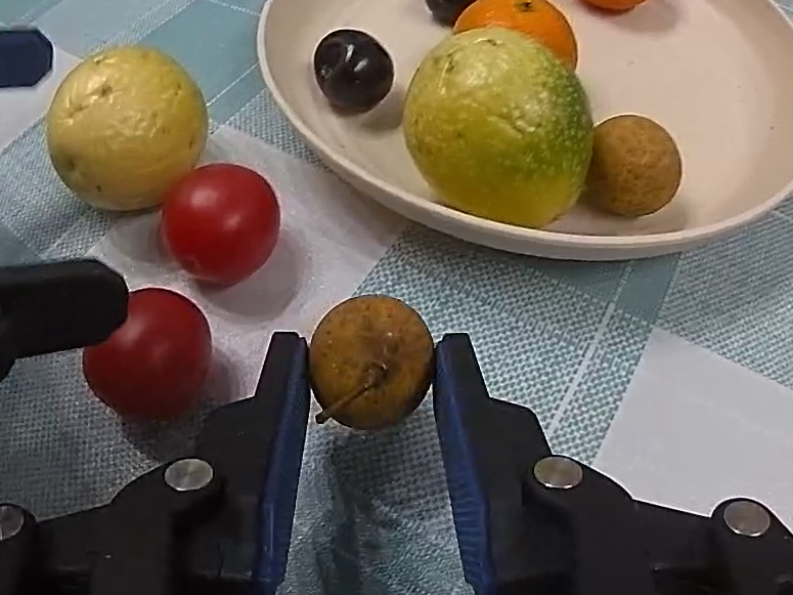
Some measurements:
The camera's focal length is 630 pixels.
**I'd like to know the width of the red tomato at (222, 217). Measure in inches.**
Around 1.2 inches

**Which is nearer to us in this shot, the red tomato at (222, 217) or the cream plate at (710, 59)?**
The red tomato

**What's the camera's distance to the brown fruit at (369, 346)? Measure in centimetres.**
Around 11.3 centimetres

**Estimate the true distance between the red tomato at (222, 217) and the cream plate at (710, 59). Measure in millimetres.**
Around 189 millimetres

